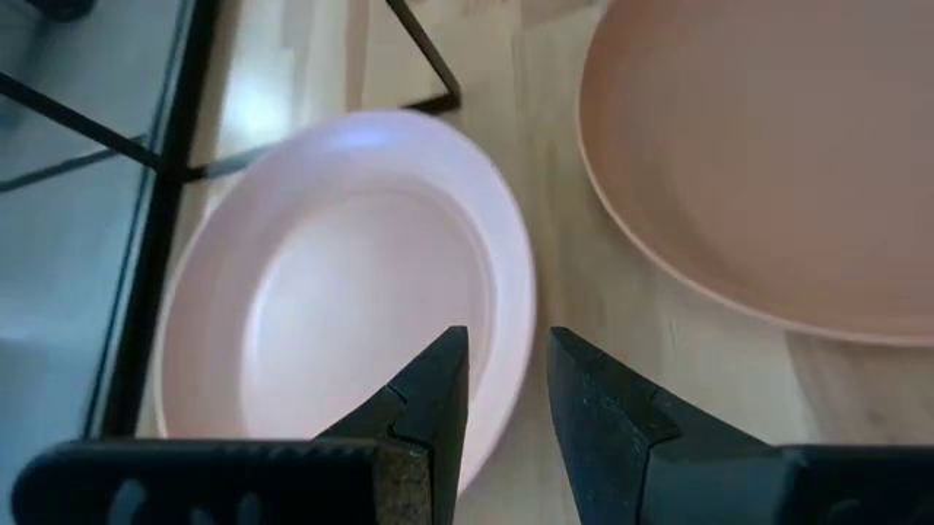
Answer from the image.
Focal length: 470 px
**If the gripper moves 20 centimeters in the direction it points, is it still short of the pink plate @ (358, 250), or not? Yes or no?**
No

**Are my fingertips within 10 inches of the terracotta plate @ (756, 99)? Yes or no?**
Yes

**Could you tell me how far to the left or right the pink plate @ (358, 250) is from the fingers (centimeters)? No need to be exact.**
Left: 7 centimeters

